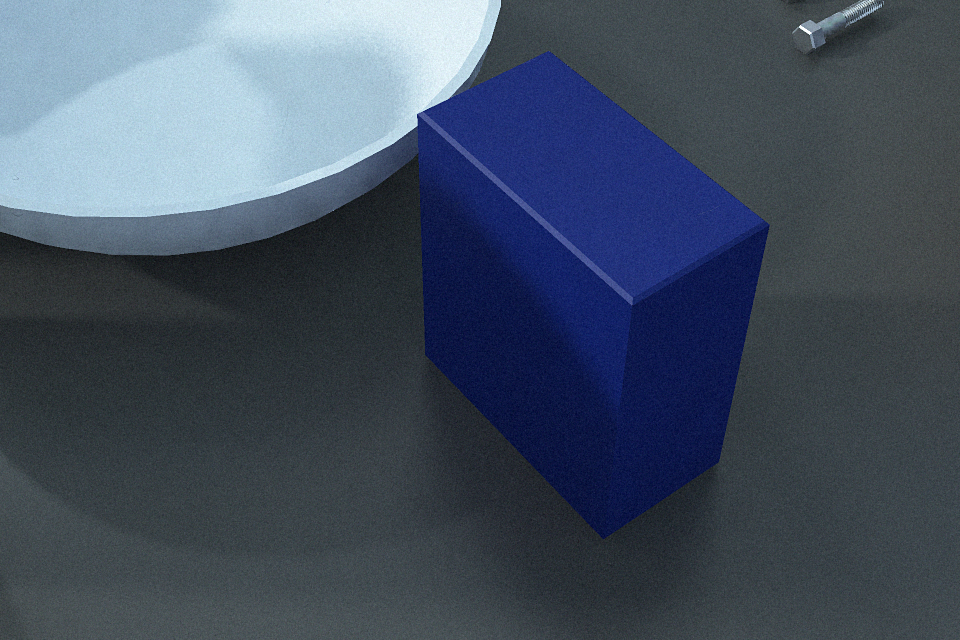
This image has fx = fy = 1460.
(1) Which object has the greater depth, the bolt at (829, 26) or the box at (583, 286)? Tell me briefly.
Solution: My answer is the bolt.
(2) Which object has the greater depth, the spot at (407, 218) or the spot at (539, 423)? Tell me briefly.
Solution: My answer is the spot at (407, 218).
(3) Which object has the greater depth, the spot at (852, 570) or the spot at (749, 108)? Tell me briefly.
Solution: My answer is the spot at (749, 108).
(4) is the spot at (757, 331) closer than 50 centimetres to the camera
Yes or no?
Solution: Yes.
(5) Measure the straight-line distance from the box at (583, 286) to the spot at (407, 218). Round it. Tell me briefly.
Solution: Just about 11 centimetres.
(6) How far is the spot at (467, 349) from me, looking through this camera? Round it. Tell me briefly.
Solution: I'd say 31 centimetres.
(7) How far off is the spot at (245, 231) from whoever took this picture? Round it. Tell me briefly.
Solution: The depth is 32 centimetres.
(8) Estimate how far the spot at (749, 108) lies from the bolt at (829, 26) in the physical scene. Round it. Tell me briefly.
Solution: Best guess: 4 centimetres.
